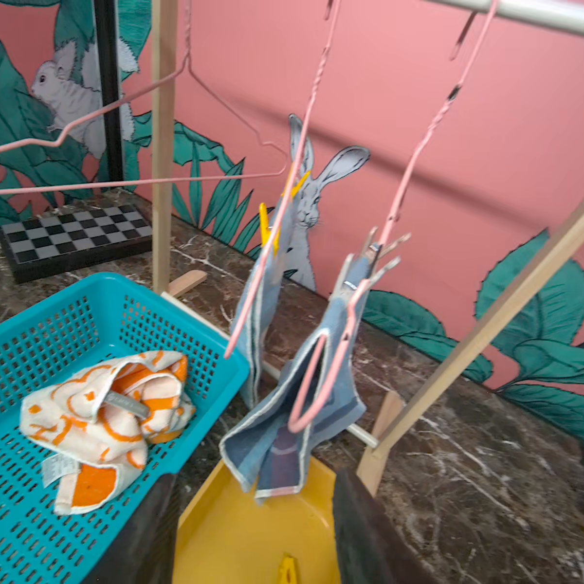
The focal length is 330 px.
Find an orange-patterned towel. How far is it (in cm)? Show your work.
Pixel: (79, 420)
Opposite edges: (92, 367), (138, 475)
Size in the image = √((138 − 92)² + (475 − 367)²) = 117 px
Real size ≈ 13.1 cm
Distance = focal length × real size / size in the image = 330 × 13.1 / 117 = 36.9 cm
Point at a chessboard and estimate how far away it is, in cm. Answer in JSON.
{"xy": [53, 244], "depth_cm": 60.1}
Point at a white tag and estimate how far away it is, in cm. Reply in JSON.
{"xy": [59, 465], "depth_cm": 36.5}
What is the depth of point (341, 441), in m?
0.472
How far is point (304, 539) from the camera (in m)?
0.369
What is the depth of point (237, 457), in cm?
35.1
